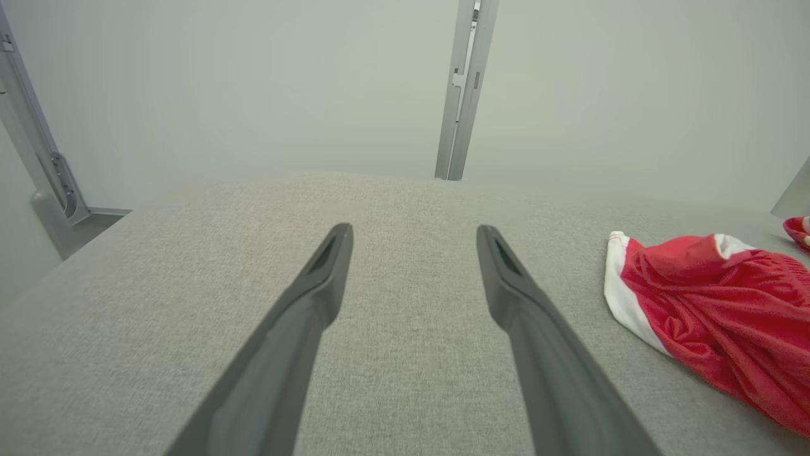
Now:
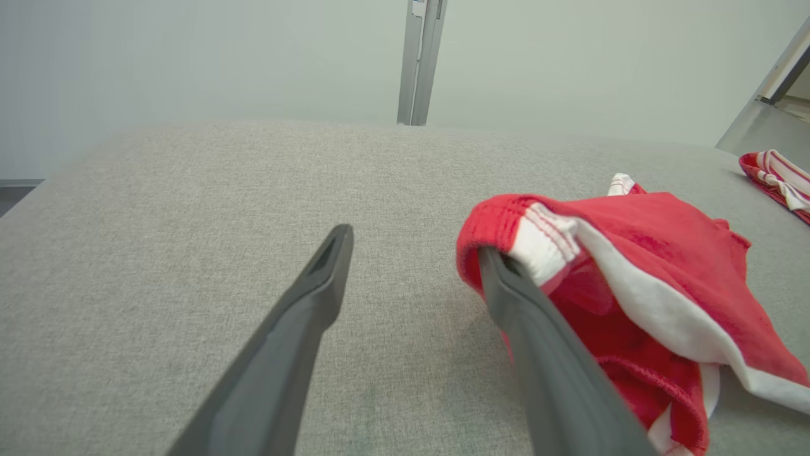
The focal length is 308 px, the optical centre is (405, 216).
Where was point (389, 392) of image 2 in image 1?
[395, 412]
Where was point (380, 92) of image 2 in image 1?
[420, 149]
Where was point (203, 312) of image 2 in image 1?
[247, 324]
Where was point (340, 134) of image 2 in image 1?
[378, 185]
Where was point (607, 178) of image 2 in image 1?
[634, 236]
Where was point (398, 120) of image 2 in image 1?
[436, 175]
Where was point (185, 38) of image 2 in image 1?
[260, 102]
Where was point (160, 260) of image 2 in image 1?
[219, 278]
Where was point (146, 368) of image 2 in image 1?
[196, 364]
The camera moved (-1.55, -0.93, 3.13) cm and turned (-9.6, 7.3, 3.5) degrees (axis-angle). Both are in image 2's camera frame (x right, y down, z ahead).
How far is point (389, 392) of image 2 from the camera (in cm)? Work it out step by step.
Same point in image 1: (395, 412)
Lens distortion: small
With the camera's turn undone = (395, 412) rotated by (9.6, -7.3, -3.5) degrees = (367, 349)
Disparity in y = 349 − 392 = -43 px
Pixels from centre = 349 − 216 = 133 px
Depth = (focal length × move down − pixels from centre × move ahead) / disparity = (308 × (-0.93) − 133 × 3.13) / (-43) = (-286.44 − 416.29) / (-43) = -702.73 / (-43) = 16.3 cm
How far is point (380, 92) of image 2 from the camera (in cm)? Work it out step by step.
Same point in image 1: (420, 149)
Lens distortion: small
With the camera's turn undone = (420, 149) rotated by (9.6, -7.3, -3.5) degrees = (374, 92)
Disparity in x = 374 − 380 = -6 px, too small to triangulate
Depth ≈ 69.7 cm
